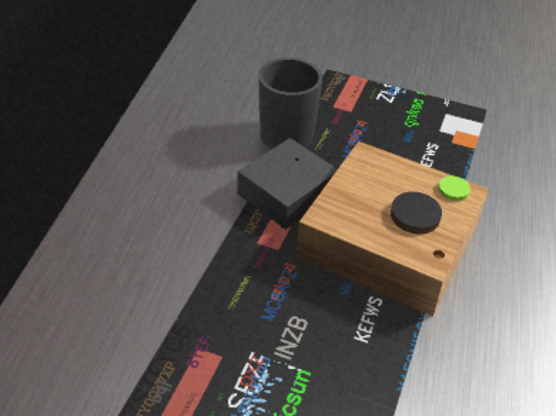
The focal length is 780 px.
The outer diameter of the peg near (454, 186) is 3.0 centimetres.
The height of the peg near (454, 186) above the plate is 0.6 centimetres.
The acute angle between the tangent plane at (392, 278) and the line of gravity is 0 deg.
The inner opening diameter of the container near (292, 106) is 6.1 centimetres.
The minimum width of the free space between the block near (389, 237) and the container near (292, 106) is 6.3 centimetres.
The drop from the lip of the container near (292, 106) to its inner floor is 8.3 centimetres.
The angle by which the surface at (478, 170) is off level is 0 deg.
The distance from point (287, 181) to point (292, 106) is 8.6 centimetres.
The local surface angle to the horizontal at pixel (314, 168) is 0 deg.
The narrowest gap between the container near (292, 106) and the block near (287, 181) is 0.9 centimetres.
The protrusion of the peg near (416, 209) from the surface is 1.0 centimetres.
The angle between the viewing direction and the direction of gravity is 45 deg.
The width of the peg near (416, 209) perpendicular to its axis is 4.7 centimetres.
